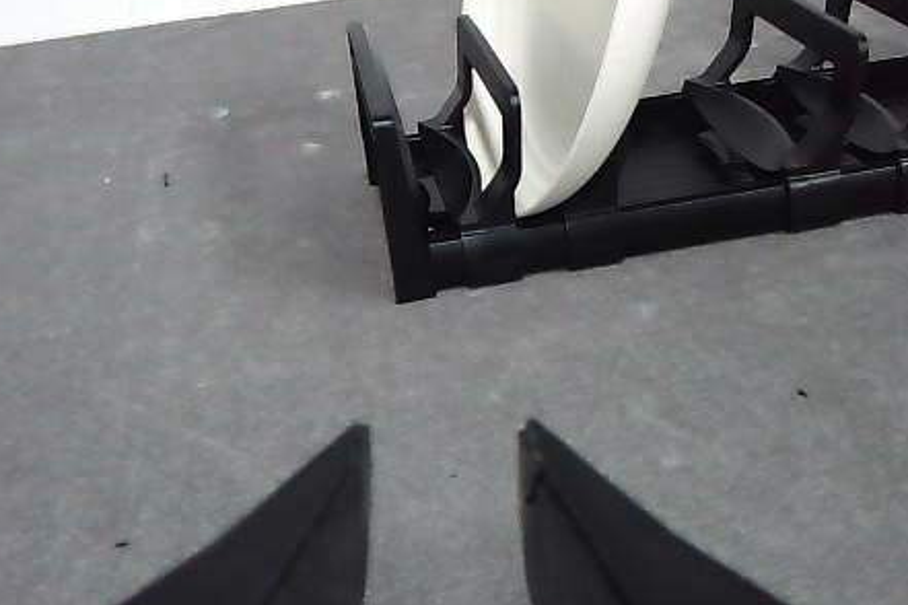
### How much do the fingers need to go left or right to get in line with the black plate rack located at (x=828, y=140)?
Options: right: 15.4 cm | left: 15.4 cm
right: 15.4 cm

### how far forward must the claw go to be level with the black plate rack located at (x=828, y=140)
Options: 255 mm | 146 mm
255 mm

